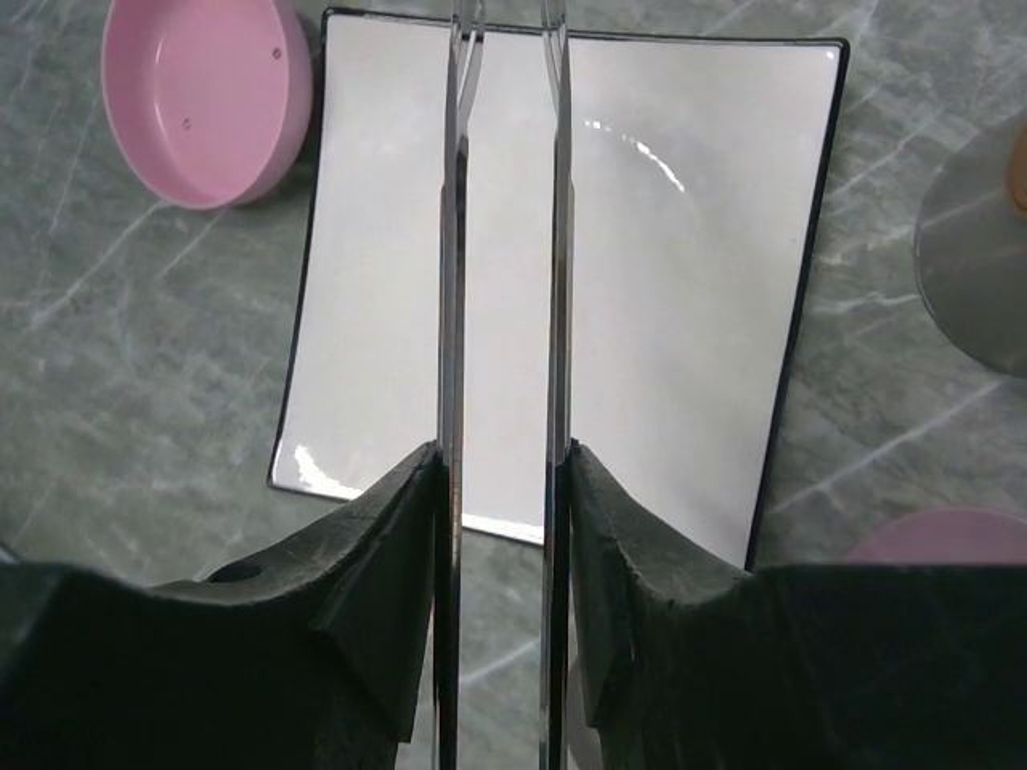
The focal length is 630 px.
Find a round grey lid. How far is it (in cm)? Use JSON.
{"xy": [982, 271], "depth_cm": 20.3}
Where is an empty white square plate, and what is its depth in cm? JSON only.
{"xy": [682, 289], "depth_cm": 25.7}
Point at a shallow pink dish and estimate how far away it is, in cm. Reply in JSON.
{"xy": [199, 97], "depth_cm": 30.6}
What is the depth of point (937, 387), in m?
0.252
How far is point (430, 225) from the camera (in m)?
0.279
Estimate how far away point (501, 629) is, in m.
0.298
